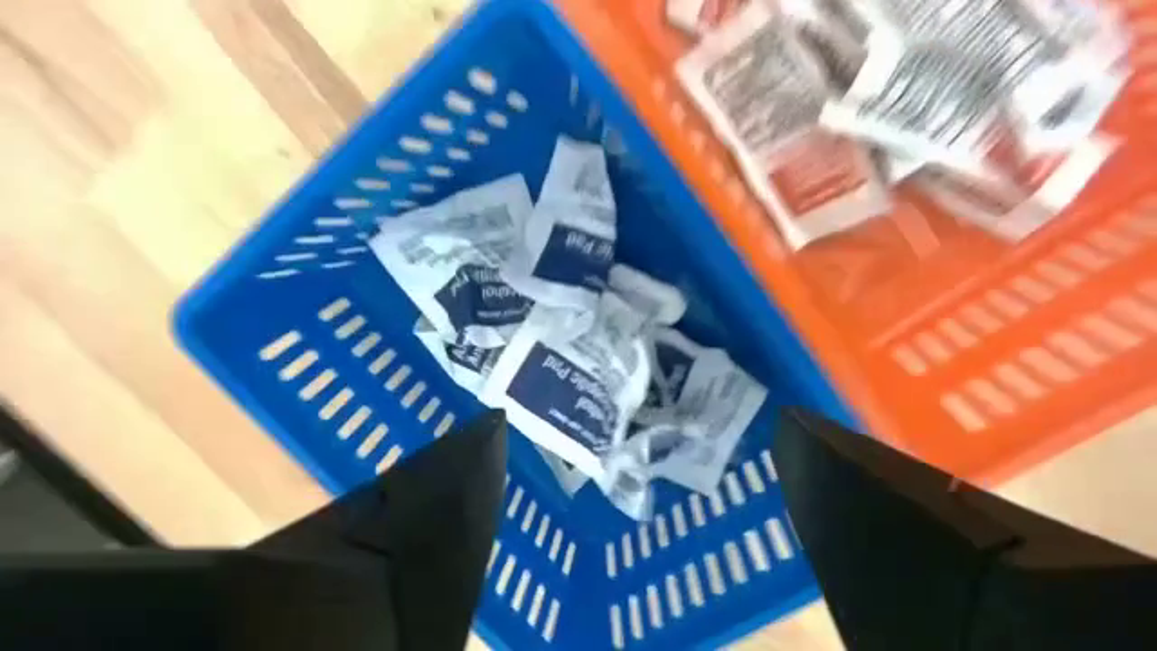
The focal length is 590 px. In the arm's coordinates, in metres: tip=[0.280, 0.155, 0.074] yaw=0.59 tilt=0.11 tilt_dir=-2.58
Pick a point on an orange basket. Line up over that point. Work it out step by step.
Orange basket: pixel (1013, 272)
Spot straight below the gripper: (643, 321)
Error right in the image: about 0.103 m
Error up in the image: about 0.013 m
Image right, in the arm's axes = (cos(yaw), sin(yaw)) = (cos(0.59), sin(0.59)) = (0.831, 0.556)
Image up, in the arm's axes = (-sin(yaw), cos(yaw)) = (-0.556, 0.831)
Move = error right * image right + error up * image up = 0.103 * (0.831, 0.556) + 0.013 * (-0.556, 0.831) = (0.078, 0.068) m
Goal = tip + move = (0.280, 0.155) + (0.078, 0.068) = (0.358, 0.223) m
Distance to move = sqrt(0.078^2 + 0.068^2) = 0.103 m
Lined up to begin with (within 0.02 m)? 0.103 >= 0.02, so no
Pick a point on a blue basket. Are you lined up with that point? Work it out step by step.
Blue basket: pixel (362, 362)
Spot straight below the gripper: (643, 321)
Error right in the image: about -0.082 m
Error up in the image: about -0.015 m
Image right, in the arm's axes = (cos(yaw), sin(yaw)) = (cos(0.59), sin(0.59)) = (0.831, 0.556)
Image up, in the arm's axes = (-sin(yaw), cos(yaw)) = (-0.556, 0.831)
Move = error right * image right + error up * image up = -0.082 * (0.831, 0.556) + (-0.015) * (-0.556, 0.831) = (-0.060, -0.058) m
Goal = tip + move = (0.280, 0.155) + (-0.060, -0.058) = (0.220, 0.097) m
Distance to move = sqrt((-0.060)^2 + (-0.058)^2) = 0.083 m
Lined up (within 0.02 m)? 0.083 >= 0.02, so no
